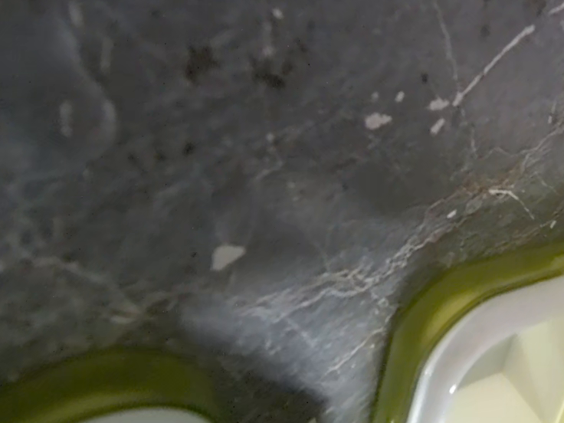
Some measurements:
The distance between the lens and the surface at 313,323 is 8.8 centimetres.
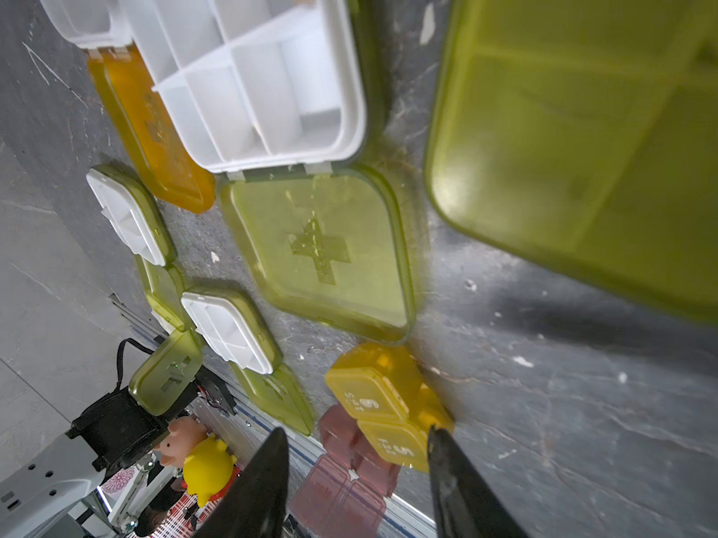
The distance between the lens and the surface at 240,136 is 10.9 centimetres.
